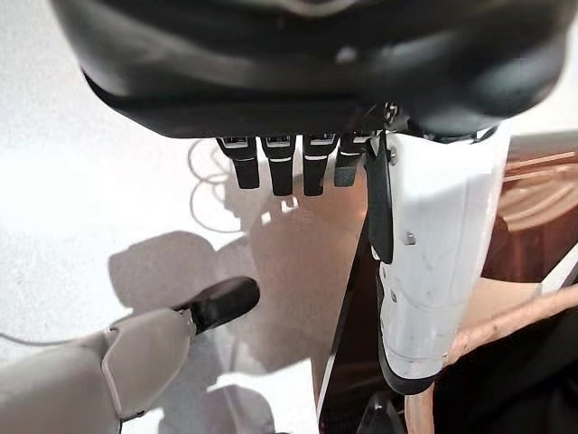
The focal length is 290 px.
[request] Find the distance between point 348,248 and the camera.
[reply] 532 mm
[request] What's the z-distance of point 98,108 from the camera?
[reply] 467 mm
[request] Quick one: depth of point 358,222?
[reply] 540 mm
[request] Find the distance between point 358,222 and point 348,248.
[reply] 51 mm
